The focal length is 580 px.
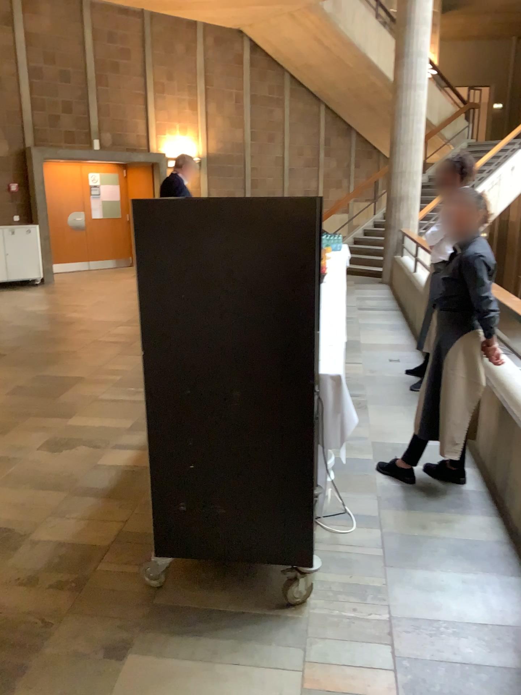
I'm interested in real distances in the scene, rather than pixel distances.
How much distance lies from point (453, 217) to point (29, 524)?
8.27 feet

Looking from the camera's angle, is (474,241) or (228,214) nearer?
(228,214)

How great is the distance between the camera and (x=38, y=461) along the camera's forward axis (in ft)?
11.2

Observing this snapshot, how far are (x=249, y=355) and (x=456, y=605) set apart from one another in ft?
4.14

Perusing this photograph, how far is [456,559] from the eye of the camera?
2.50m

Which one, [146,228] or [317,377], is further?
[317,377]

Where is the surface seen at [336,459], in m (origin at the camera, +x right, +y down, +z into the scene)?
(0.43, 0.65, 3.31)

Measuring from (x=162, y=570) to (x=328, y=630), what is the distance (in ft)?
2.29

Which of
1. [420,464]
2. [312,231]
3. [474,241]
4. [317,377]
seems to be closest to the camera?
[312,231]

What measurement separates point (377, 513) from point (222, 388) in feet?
4.14

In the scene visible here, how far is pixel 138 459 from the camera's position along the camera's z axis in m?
3.46

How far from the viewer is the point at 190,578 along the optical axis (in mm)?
2377

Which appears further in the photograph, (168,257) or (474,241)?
(474,241)

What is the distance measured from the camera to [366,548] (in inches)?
101

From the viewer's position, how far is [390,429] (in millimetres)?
3855

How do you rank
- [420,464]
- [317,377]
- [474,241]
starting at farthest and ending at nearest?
[420,464] → [474,241] → [317,377]

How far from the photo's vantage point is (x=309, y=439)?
2.07 meters

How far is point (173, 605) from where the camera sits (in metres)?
2.22

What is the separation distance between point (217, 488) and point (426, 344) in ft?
4.62

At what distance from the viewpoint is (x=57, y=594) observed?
7.54 ft

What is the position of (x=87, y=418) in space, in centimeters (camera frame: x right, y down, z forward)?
(-122, 51, 406)

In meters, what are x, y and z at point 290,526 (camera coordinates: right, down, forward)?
(0.11, 0.68, 2.18)

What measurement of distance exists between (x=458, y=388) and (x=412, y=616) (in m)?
1.17
